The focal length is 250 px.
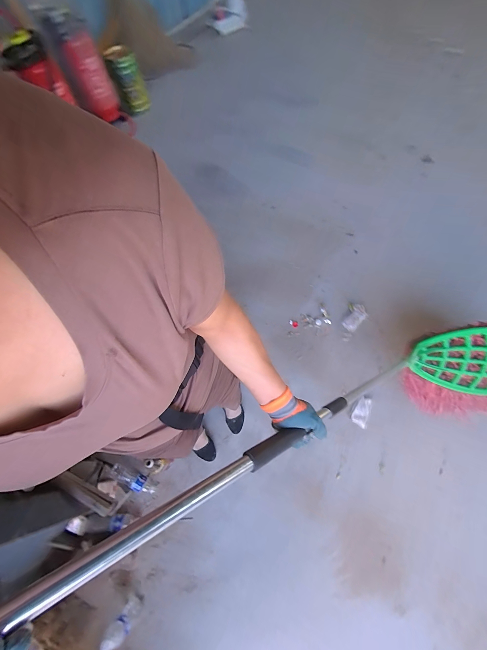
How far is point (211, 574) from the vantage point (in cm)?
103.6

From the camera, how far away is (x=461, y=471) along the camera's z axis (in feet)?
4.004

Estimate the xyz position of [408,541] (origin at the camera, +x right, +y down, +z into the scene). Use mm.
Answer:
(685, 901, 1052)

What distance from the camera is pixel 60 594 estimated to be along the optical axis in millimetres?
239

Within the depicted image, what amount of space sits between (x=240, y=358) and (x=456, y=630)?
4.800 ft

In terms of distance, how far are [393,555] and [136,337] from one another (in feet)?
4.671

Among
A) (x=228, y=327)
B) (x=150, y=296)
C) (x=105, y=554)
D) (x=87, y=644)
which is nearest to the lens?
(x=150, y=296)

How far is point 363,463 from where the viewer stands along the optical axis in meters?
1.216

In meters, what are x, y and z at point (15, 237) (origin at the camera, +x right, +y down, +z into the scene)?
(-0.122, -0.047, 0.135)

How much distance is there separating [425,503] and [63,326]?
1569 millimetres

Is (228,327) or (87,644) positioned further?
(87,644)

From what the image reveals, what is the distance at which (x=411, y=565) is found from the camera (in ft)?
3.348

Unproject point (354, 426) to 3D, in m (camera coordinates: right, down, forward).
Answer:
(0.565, 0.520, 1.292)

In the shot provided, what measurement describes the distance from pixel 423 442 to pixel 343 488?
47.7cm

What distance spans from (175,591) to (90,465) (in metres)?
0.626

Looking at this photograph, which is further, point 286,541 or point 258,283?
point 258,283

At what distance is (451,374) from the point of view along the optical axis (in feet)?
3.543

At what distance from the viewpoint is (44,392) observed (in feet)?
0.666

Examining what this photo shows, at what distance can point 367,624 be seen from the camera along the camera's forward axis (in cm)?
95.5

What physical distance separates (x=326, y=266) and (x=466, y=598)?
1.706 m

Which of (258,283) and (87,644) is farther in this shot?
(258,283)

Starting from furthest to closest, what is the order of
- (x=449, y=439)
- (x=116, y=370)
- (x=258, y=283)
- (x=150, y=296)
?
(x=258, y=283)
(x=449, y=439)
(x=116, y=370)
(x=150, y=296)

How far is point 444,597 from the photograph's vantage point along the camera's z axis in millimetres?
992
